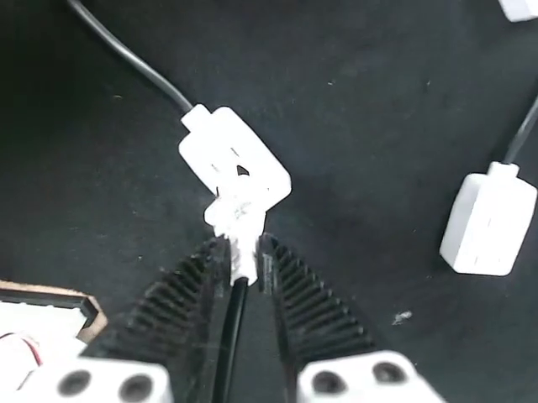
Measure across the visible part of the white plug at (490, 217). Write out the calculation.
Real size ≈ 5.7 cm
Edge pixels: (469, 273), (510, 165)
Size in the image = √((510 − 469)² + (273 − 165)²) = 116 px
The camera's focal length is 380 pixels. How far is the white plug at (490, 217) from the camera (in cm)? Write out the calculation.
Distance = focal length × real size ÷ size in the image = 380 × 5.7 ÷ 116 = 18.7 cm
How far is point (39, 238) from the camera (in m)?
0.20
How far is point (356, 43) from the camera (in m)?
0.17
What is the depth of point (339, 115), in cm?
18.0
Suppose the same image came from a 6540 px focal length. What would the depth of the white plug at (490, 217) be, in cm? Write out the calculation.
Distance = focal length × real size ÷ size in the image = 6540 × 5.7 ÷ 116 = 321.4 cm
